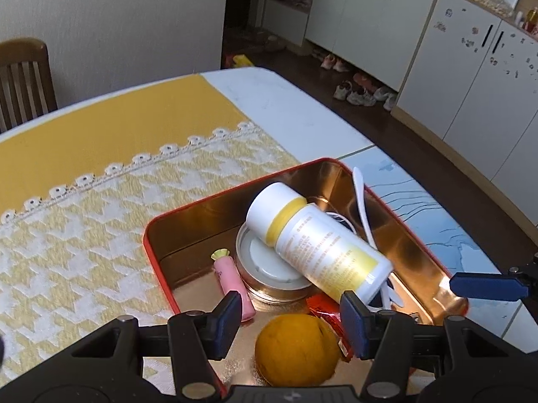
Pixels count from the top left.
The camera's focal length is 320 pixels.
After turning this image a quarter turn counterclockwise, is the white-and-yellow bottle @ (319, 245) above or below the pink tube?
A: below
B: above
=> B: above
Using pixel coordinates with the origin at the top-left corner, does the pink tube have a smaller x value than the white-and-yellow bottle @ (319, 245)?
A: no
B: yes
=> B: yes
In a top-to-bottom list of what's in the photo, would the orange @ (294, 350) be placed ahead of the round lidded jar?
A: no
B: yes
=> A: no
